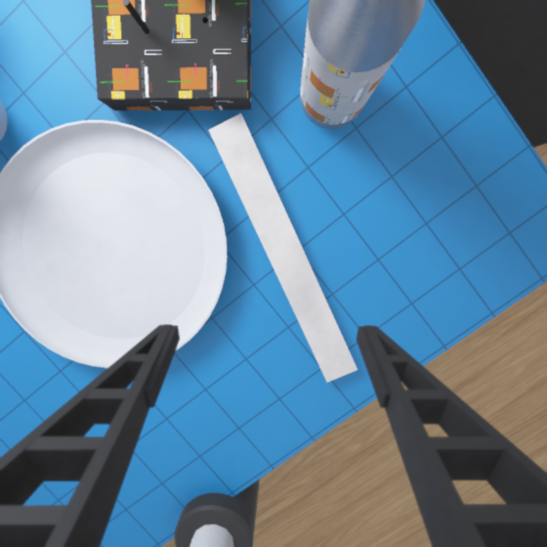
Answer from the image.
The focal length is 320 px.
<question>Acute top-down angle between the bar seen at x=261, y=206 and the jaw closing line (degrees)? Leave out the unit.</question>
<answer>64</answer>
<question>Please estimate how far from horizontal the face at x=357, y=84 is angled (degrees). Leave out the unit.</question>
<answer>90</answer>
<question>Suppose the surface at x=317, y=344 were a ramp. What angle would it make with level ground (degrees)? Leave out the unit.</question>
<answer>0</answer>
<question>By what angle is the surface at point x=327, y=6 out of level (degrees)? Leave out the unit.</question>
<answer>65</answer>
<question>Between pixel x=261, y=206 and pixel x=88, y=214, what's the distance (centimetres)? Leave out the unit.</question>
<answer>17.7</answer>
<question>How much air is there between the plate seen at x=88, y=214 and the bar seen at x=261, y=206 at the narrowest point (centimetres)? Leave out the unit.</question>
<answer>2.3</answer>
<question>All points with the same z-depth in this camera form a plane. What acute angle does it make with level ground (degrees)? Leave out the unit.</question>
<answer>9</answer>
